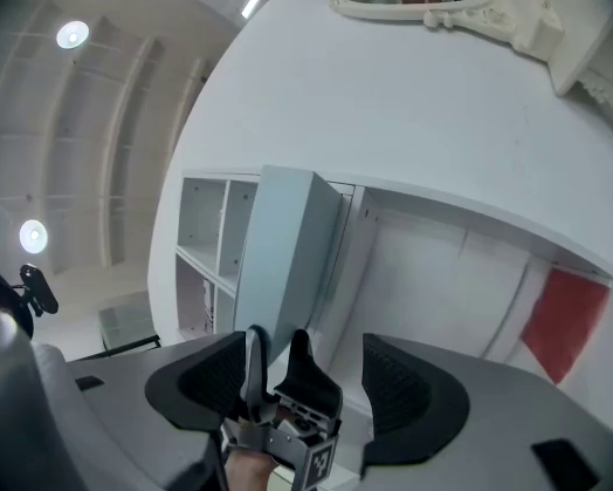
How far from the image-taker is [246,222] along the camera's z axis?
0.504 m

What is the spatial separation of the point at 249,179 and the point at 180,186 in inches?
16.52

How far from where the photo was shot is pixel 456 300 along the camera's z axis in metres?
0.384

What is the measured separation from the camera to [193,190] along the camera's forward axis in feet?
2.008

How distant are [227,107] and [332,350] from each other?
4.242 feet

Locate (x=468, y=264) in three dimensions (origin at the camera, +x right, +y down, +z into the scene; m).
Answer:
(0.421, 0.048, 0.365)

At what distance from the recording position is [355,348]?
541 mm

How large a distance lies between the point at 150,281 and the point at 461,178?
2907 mm

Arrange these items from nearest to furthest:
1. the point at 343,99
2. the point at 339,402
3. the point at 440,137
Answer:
the point at 339,402, the point at 440,137, the point at 343,99

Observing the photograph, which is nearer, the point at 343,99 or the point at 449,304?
the point at 449,304

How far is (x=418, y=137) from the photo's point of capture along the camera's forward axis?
40.6 centimetres

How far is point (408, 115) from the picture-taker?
40.8cm

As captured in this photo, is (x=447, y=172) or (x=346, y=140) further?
(x=346, y=140)

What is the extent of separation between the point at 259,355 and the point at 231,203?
1.251 feet

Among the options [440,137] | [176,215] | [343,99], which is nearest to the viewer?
[440,137]

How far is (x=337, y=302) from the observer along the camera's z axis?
1.105ft

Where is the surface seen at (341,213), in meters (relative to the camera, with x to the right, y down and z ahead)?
(0.055, -0.051, 0.278)

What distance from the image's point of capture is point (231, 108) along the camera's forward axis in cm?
80.3

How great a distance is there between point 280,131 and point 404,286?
2.338ft

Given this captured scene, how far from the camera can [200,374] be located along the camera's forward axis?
0.162 feet

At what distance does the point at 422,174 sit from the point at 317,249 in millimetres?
398

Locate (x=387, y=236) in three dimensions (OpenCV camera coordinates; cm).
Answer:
(22.9, -2.7, 47.2)

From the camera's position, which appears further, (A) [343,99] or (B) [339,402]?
(A) [343,99]
